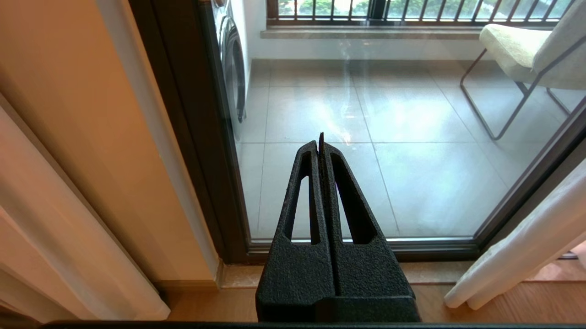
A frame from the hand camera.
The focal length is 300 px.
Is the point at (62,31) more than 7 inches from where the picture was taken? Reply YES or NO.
YES
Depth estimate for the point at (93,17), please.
14.6 inches.
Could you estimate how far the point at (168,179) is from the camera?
Around 23.3 inches.
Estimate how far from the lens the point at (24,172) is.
I'd estimate 17.4 inches.
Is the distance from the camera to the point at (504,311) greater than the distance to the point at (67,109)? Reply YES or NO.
YES
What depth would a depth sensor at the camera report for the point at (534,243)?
Approximately 27.1 inches.
